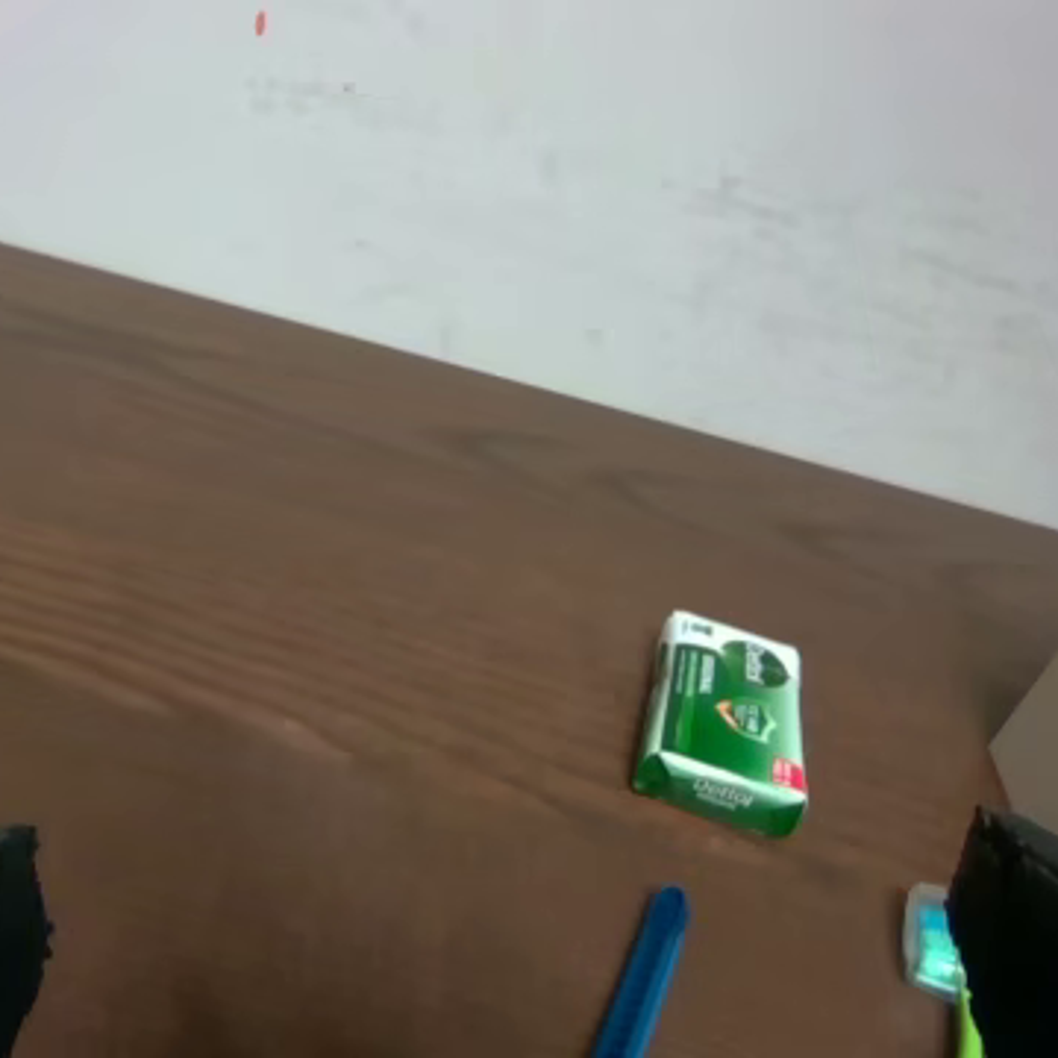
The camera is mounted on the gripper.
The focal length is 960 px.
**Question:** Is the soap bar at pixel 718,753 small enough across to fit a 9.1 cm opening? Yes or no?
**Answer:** Yes

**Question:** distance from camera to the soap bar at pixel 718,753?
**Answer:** 33.1 cm

